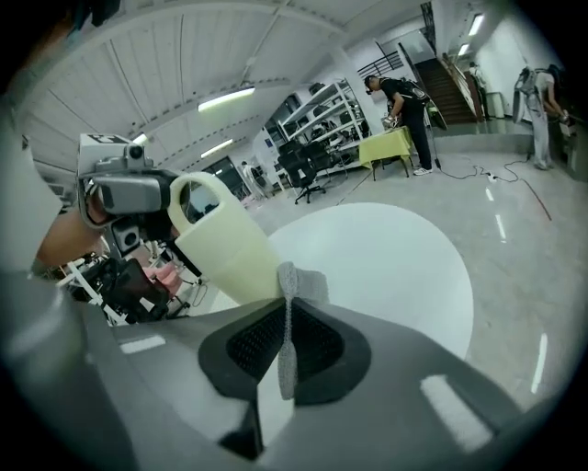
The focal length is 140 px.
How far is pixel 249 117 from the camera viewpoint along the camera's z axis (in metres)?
3.866

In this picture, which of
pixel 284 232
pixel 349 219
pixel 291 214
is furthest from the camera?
pixel 291 214

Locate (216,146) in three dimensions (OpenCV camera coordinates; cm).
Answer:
(-257.5, -293.0, 405.0)

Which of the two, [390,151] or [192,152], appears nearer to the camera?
[390,151]

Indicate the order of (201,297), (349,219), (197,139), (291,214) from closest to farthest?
1. (349,219)
2. (201,297)
3. (291,214)
4. (197,139)

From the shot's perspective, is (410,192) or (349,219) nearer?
(349,219)

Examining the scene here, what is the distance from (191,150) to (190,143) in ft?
1.412

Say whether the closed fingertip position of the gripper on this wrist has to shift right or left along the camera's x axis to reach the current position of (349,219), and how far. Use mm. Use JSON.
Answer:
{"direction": "right", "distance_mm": 151}

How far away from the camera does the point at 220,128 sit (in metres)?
3.519

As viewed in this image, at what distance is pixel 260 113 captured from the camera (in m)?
3.972

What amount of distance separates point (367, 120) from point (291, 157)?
1.837 meters

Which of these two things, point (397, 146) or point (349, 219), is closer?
point (349, 219)

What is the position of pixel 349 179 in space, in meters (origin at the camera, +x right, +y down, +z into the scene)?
(1.201, -1.046, 2.610)

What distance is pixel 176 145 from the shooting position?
283.6 cm

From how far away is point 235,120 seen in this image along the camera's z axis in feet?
11.732

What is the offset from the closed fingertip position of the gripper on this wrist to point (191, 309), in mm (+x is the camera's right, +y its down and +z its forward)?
(-1372, 1039, 1434)

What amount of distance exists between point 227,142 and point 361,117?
14.065 ft

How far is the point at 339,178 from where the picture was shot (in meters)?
2.965

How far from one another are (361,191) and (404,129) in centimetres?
118.2

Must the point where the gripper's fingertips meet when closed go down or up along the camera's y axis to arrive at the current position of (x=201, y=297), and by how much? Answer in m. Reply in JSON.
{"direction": "down", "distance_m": 0.892}

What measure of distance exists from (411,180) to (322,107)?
8.222 ft

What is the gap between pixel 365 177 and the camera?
7.626ft

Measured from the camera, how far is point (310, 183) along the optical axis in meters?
2.529

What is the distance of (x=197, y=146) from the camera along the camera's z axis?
365.7 cm

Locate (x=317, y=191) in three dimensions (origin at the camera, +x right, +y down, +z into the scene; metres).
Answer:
(0.595, -0.875, 2.987)

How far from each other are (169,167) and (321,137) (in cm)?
488.3

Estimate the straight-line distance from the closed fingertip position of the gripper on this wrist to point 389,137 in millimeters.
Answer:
2234
